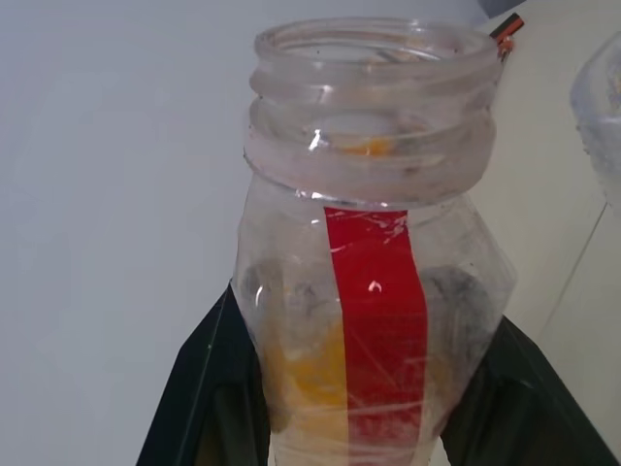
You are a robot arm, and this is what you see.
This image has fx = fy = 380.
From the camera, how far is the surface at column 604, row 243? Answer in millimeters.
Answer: That's 261 mm.
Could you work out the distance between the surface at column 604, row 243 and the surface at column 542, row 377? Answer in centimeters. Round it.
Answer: Around 26 cm, point to point.
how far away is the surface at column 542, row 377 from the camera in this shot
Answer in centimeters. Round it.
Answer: It's 6 cm away.
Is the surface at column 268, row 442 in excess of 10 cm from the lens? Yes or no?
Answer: no
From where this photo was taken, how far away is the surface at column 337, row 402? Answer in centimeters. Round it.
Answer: It's about 6 cm away.
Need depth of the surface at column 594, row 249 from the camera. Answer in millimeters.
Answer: Around 263 mm.
